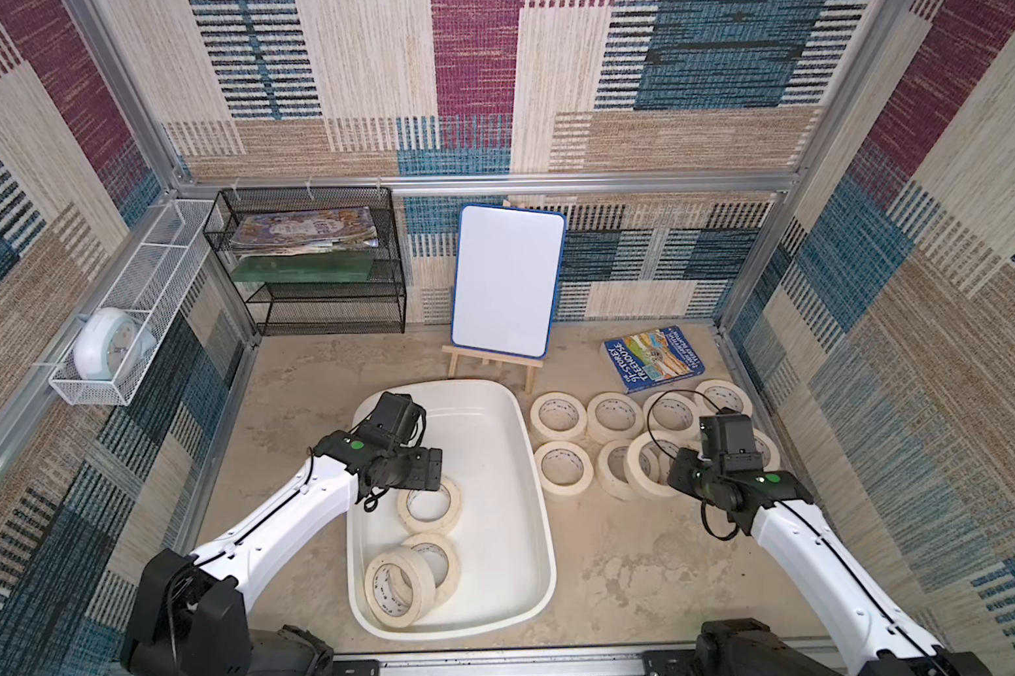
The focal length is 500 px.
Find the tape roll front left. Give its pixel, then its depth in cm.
(400, 592), 80.4 cm
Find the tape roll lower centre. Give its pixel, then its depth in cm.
(447, 589), 81.2 cm
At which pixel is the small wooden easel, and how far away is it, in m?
(531, 365), 1.067 m
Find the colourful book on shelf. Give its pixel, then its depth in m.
(330, 227), 0.876 m
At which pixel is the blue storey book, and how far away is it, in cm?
(645, 360), 113.3 cm
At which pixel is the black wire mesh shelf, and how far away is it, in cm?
(311, 260), 106.2 cm
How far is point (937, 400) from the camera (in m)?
0.707
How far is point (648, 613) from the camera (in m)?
0.816
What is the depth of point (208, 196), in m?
0.952
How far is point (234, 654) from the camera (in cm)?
42.4
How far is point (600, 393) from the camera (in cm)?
106.8
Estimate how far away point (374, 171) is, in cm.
96.2
